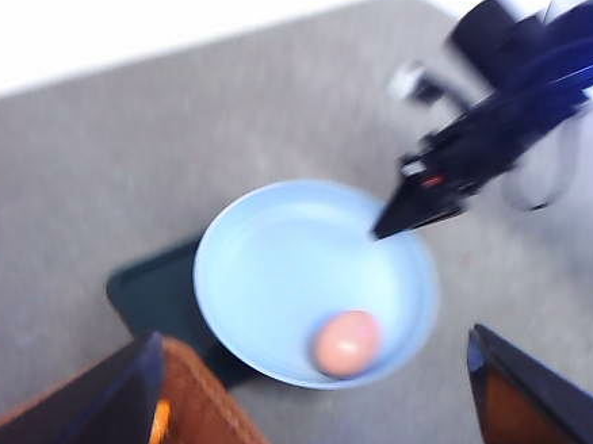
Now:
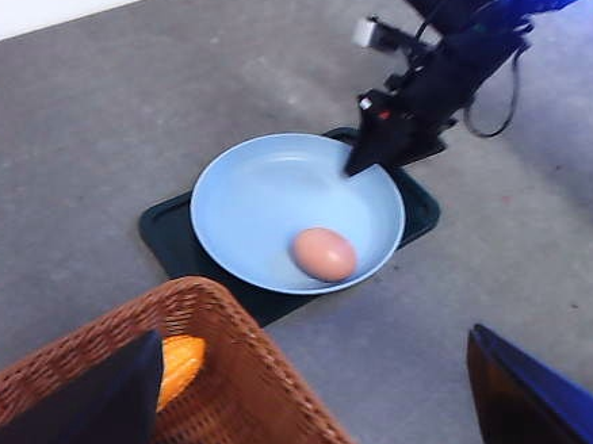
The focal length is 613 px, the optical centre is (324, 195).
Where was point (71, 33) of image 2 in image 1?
[45, 96]
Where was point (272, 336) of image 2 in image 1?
[238, 400]
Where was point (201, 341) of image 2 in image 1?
[166, 407]
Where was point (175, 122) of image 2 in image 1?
[146, 184]
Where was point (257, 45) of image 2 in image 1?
[229, 110]
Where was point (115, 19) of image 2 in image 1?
[90, 83]
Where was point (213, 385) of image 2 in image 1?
out of view
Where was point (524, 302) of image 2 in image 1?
hidden
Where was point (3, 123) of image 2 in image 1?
out of view
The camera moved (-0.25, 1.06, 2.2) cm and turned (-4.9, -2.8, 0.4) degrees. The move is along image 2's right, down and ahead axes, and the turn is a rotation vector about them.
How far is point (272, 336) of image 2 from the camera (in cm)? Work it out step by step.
Match in image 1: (238, 400)
Lens distortion: small
With the camera's turn undone = (238, 400) rotated by (4.9, 2.8, -0.4) degrees = (271, 343)
Shift in y = 343 - 336 = 7 px, too small to triangulate
Estimated depth ≈ 52.9 cm
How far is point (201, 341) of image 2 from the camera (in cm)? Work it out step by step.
Match in image 1: (166, 407)
Lens distortion: small
With the camera's turn undone = (166, 407) rotated by (4.9, 2.8, -0.4) degrees = (202, 349)
Shift in y = 349 - 341 = 8 px, too small to triangulate
Estimated depth ≈ 47.4 cm
